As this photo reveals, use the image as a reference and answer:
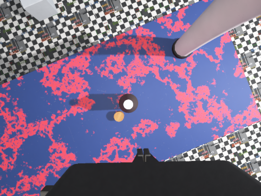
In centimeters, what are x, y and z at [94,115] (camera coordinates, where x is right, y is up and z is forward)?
(-16.7, -7.8, 59.4)

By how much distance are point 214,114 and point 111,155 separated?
0.510 meters

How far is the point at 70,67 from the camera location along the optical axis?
1.926 feet

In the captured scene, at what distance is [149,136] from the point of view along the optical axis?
0.599 meters

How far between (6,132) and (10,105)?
0.413 feet

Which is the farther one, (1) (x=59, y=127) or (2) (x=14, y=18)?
(2) (x=14, y=18)

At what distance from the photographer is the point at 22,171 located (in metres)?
0.601

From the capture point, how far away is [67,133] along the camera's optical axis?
1.957 ft

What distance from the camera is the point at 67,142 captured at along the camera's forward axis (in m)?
0.598

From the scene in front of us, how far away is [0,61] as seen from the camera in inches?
57.93

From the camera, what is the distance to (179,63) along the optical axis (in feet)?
1.933

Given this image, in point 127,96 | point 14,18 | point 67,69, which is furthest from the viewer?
point 14,18

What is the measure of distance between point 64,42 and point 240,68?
1600 mm

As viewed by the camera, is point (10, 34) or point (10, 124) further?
point (10, 34)

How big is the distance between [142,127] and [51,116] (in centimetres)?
41.7

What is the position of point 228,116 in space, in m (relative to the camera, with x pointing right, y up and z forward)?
(0.451, -0.086, 0.598)

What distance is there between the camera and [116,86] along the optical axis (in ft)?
1.939
